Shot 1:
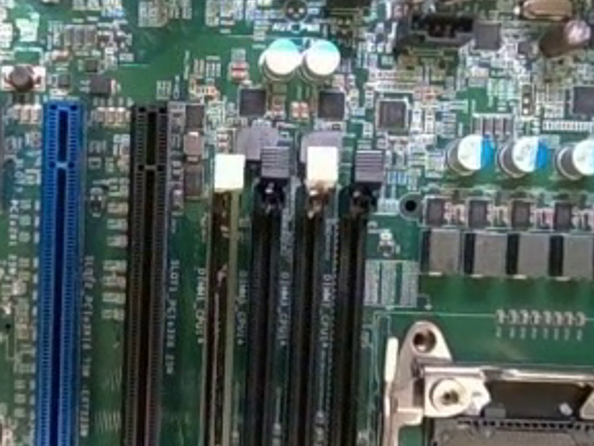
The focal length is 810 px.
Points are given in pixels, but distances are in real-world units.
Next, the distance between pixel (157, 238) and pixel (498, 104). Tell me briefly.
Roughly 87 millimetres in a straight line.
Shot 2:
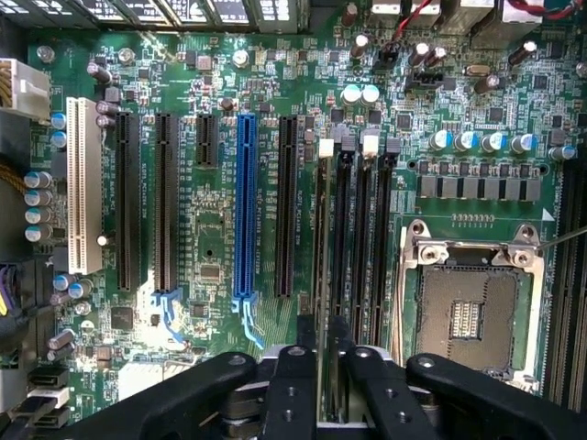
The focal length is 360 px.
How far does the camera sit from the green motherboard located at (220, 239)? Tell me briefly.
That's 187 millimetres.
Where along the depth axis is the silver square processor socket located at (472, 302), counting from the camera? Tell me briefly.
Around 186 millimetres.
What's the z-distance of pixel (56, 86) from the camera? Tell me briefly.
Depth: 181 millimetres.
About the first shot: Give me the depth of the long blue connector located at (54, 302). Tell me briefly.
Around 183 millimetres.
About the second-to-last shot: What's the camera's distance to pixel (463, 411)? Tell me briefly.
Roughly 200 millimetres from the viewpoint.
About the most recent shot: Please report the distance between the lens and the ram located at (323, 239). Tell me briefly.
It's about 183 millimetres away.
